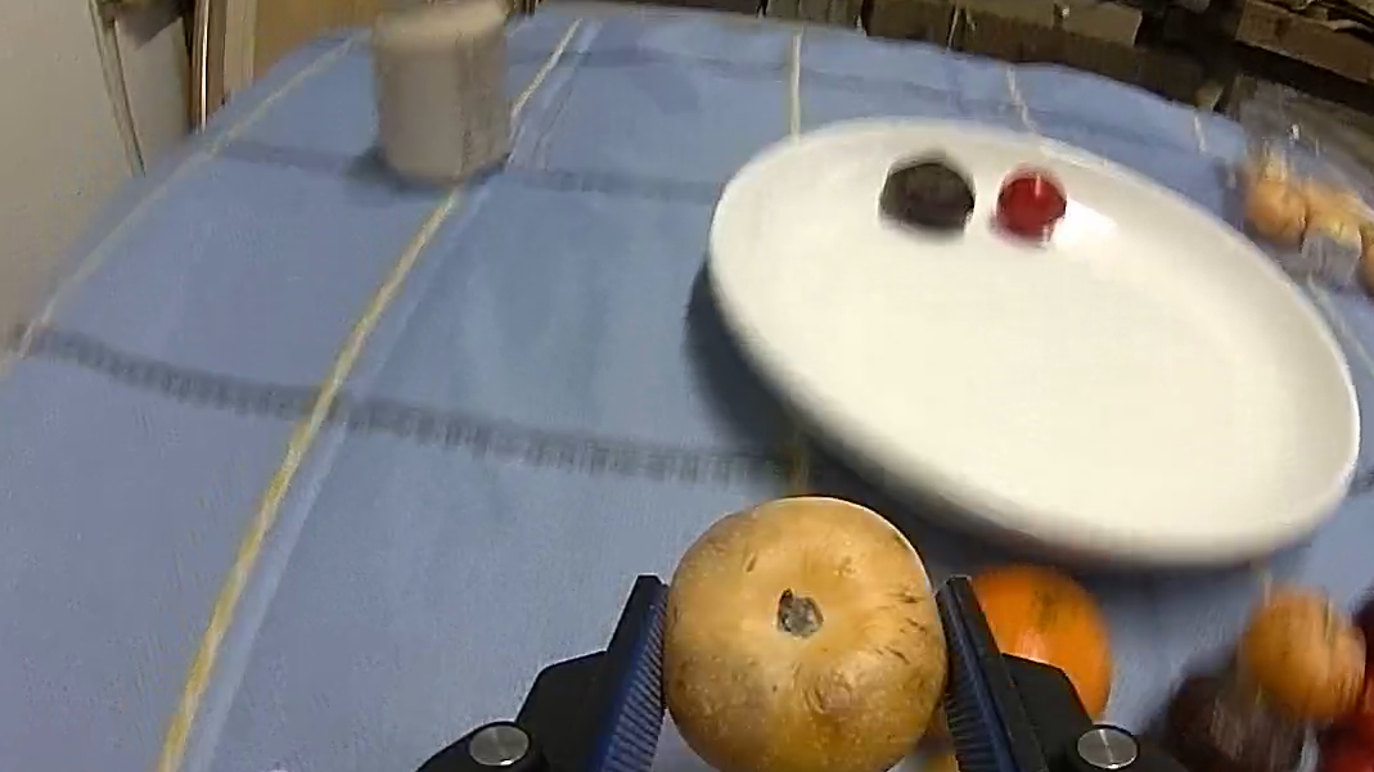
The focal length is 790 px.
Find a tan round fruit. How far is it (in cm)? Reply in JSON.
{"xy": [803, 641], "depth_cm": 10.1}
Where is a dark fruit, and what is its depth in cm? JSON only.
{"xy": [928, 192], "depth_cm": 33.5}
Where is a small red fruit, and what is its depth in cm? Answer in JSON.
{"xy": [1031, 202], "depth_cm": 34.2}
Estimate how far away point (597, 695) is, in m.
0.090
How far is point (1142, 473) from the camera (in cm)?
25.3
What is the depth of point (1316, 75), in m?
1.154
